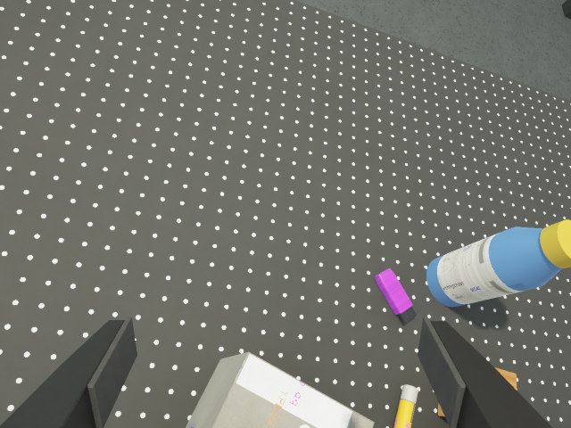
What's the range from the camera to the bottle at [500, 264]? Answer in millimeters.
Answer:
About 302 mm
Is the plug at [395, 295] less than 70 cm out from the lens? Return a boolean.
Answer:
True
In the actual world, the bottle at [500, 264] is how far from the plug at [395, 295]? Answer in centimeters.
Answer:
About 8.5 cm
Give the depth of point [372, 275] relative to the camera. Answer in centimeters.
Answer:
About 35.8 cm
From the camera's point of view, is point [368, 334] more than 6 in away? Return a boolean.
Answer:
True
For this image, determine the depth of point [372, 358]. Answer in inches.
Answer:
About 13.0 in
